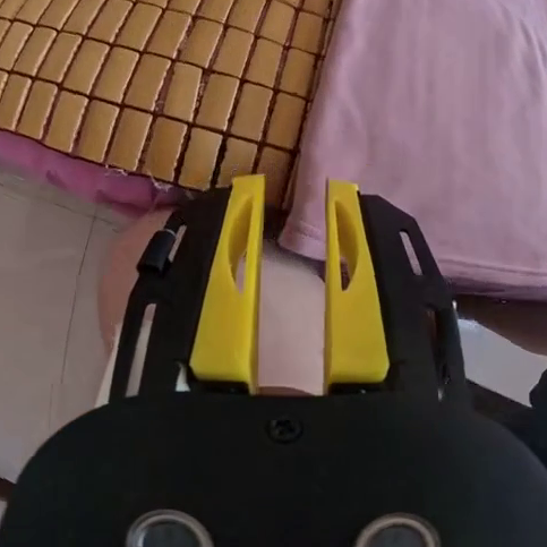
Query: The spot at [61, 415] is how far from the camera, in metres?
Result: 0.618 m
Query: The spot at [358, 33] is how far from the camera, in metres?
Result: 0.171 m
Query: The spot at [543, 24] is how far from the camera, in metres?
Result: 0.228 m
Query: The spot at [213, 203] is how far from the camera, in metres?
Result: 0.100 m
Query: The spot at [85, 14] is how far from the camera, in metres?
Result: 0.137 m
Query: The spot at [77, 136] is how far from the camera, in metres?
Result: 0.154 m
